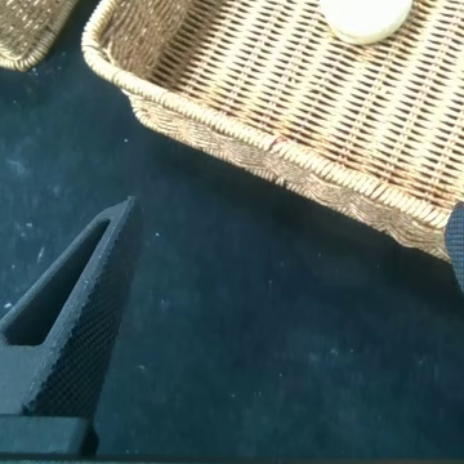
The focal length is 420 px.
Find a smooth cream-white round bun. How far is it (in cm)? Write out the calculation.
Location: (364, 19)
Edge pixels: (328, 21), (404, 21)
Apparent size = 404 - 328 = 76 px
True size ≈ 4.7 cm
Depth = focal length * true size / apparent size = 420 * 4.7 / 76 = 26.0 cm
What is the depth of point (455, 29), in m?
0.27
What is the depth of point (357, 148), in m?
0.27
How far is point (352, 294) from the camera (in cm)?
25.1
